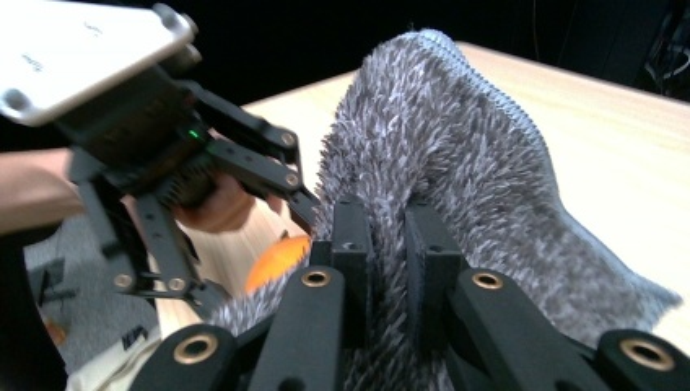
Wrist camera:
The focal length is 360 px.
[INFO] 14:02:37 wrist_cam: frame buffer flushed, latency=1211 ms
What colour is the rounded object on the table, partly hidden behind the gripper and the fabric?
Bright orange

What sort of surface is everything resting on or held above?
A light wooden table

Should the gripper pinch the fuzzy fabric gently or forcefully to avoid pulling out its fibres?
Gently

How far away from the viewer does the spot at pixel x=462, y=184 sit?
approximately 104 millimetres

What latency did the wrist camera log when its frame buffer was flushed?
1211 ms

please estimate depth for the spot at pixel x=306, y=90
approximately 577 millimetres

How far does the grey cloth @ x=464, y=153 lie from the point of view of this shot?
approximately 104 millimetres

